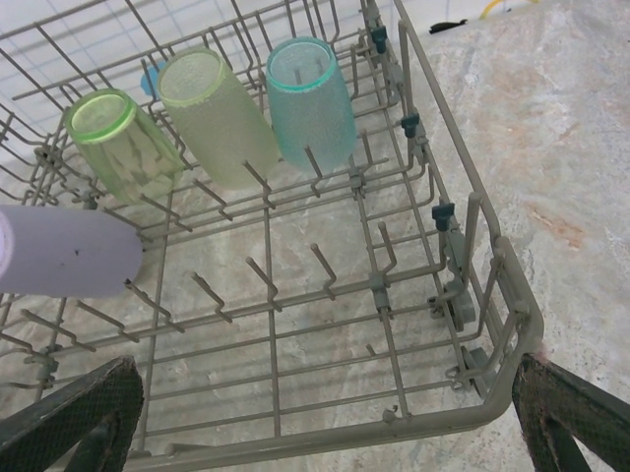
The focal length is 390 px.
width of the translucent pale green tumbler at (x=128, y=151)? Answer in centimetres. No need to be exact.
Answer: 7
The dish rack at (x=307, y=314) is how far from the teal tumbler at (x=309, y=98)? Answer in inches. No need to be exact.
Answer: 7
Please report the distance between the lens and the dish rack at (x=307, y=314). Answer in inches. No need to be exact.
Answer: 13
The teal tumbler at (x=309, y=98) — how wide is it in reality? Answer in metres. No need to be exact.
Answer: 0.07
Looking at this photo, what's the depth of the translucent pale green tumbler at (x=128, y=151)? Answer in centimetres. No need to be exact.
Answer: 35
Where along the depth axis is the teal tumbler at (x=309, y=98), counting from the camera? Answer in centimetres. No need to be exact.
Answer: 29
